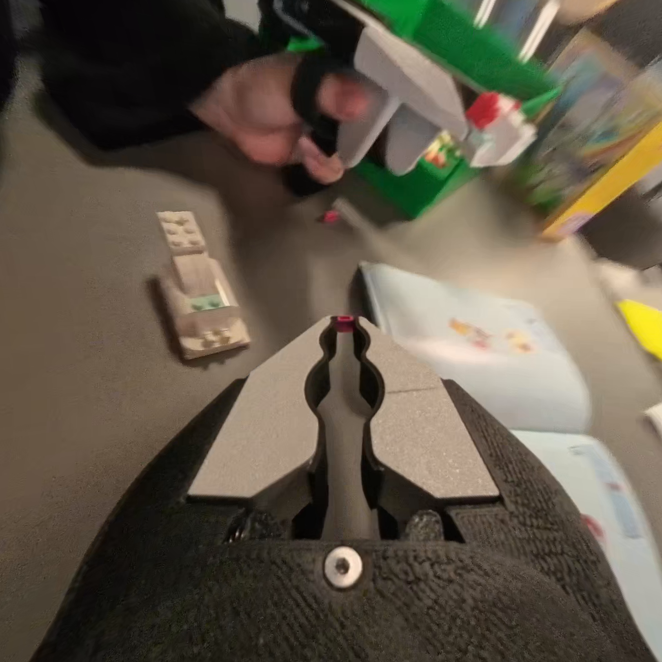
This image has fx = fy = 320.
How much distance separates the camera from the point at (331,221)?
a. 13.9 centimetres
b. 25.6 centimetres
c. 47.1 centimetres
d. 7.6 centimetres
b
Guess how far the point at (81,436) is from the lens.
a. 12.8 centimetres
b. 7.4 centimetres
a
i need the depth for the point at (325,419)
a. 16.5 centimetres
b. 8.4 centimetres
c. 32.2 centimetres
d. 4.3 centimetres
a
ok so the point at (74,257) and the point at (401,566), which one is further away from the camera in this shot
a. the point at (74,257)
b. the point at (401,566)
a
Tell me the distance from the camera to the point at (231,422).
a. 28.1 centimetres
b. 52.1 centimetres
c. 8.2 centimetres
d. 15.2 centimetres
c
